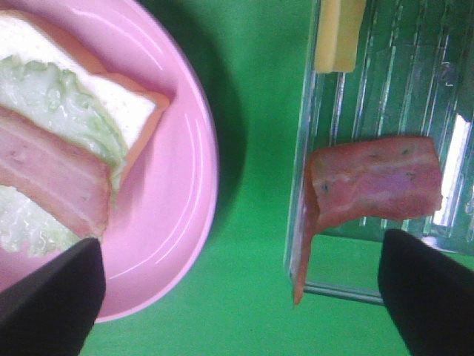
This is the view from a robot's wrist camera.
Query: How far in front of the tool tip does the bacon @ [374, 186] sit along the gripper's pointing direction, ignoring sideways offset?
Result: Roughly 7.4 centimetres ahead of the tips.
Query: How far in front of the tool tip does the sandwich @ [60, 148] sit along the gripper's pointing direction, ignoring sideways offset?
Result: Roughly 8.4 centimetres ahead of the tips.
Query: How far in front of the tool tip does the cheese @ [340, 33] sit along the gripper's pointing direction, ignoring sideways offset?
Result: Roughly 1.8 centimetres ahead of the tips.
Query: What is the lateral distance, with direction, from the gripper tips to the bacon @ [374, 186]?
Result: 7.3 centimetres to the right, roughly.
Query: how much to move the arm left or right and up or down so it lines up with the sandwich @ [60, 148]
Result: Move the gripper 9.0 centimetres to the left and 1.1 centimetres up.
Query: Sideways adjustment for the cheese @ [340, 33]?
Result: 3.1 centimetres to the right, roughly.
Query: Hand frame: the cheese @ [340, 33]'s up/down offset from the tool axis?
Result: Target offset 6.9 centimetres up.
